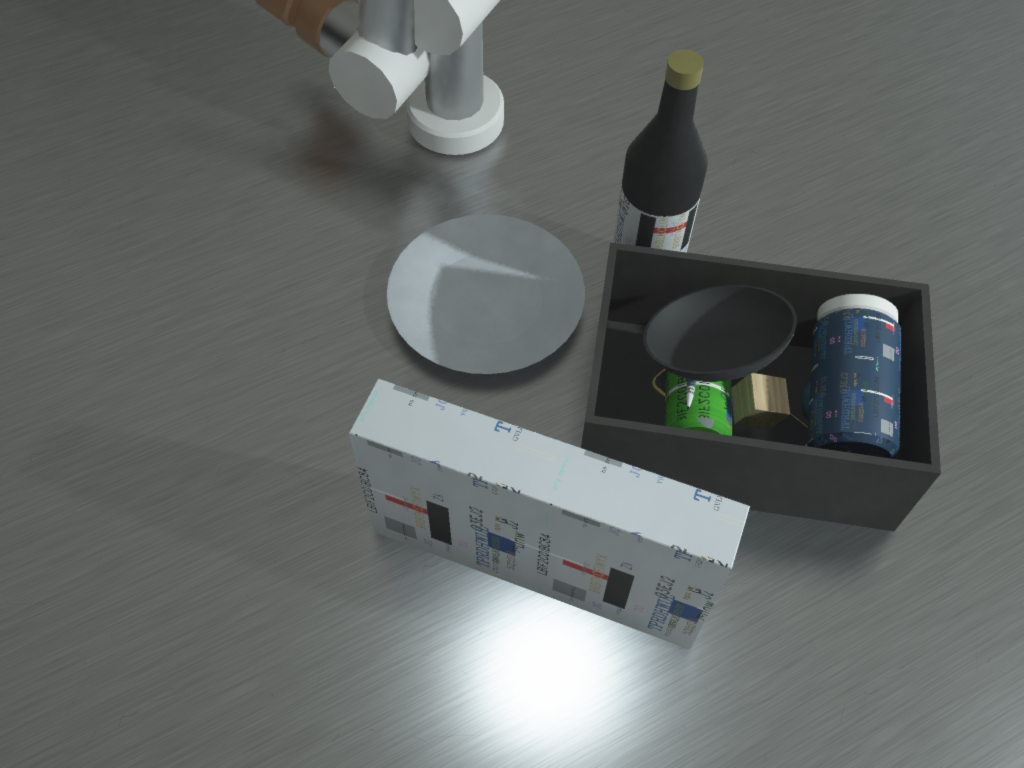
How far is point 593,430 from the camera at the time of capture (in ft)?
2.95

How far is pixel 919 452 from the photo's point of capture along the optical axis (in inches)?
35.72

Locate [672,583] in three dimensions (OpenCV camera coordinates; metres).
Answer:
(0.125, 0.155, 0.806)

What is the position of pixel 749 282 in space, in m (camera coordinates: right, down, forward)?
(0.228, -0.098, 0.999)

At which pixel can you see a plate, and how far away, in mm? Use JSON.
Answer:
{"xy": [485, 294], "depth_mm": 1103}

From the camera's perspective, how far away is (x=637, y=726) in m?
0.87

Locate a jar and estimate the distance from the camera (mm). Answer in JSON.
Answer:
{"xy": [856, 377], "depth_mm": 903}

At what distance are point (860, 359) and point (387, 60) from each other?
56.7 cm

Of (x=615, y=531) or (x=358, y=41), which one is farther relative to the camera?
(x=358, y=41)

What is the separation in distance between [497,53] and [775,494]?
2.230 feet

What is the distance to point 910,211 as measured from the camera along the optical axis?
117.6 cm

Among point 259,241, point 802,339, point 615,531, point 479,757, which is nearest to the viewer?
point 615,531

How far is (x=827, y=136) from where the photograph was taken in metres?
1.24

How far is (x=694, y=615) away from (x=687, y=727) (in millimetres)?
107

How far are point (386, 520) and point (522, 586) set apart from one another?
13.6 centimetres

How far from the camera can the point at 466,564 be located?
0.94 meters

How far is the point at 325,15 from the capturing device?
3.700 feet

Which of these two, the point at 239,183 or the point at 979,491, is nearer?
the point at 979,491

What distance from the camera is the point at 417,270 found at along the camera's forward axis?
1110mm
